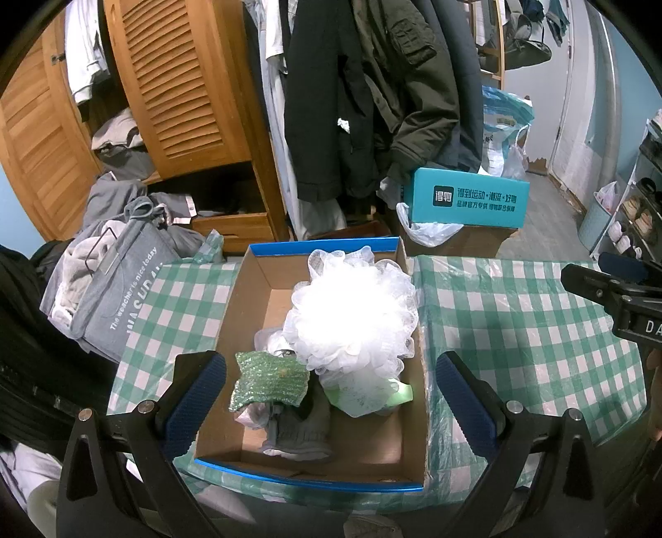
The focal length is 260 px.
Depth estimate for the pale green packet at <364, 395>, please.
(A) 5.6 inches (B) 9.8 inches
(B)
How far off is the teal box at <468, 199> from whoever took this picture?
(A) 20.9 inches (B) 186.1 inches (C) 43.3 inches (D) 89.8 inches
(A)
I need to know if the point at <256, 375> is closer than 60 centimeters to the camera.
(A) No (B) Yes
(B)
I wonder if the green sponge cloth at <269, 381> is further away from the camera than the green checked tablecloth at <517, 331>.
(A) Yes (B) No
(B)
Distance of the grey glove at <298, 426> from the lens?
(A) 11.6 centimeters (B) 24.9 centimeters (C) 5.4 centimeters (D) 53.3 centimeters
(B)
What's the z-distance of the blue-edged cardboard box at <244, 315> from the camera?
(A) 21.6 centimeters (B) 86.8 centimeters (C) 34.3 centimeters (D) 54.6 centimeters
(C)
